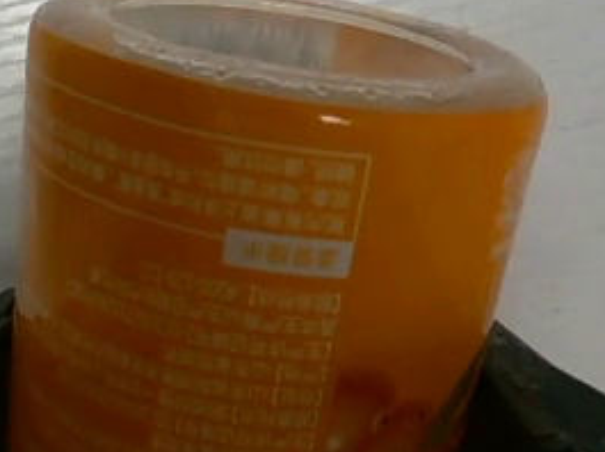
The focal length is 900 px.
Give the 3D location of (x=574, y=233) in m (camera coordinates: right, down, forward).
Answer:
(0.057, 0.002, 0.192)

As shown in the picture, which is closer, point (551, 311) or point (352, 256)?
point (352, 256)

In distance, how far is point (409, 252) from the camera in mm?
88

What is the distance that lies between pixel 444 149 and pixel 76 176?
0.118ft

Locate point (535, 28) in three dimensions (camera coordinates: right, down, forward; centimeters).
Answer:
(4.7, -4.0, 18.3)

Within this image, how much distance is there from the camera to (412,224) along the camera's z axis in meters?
0.087

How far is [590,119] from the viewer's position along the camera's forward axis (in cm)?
18.9

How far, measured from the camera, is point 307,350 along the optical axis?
0.088 meters

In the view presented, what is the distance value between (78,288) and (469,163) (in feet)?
0.135

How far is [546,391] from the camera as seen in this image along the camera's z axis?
0.101 m

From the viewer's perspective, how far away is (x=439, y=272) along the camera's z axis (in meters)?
0.091

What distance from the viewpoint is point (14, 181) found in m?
0.168

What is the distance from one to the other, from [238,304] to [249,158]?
1.4cm

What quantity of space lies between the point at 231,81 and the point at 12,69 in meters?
0.097

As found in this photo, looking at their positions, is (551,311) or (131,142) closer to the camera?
(131,142)

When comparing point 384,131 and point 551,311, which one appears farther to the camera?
point 551,311

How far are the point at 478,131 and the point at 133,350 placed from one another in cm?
4.0

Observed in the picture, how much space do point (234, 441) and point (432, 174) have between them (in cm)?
3.3

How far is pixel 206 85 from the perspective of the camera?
8.1cm

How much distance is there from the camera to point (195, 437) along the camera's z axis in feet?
0.294

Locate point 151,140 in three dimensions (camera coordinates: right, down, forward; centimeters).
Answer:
(-1.4, -0.8, 8.2)
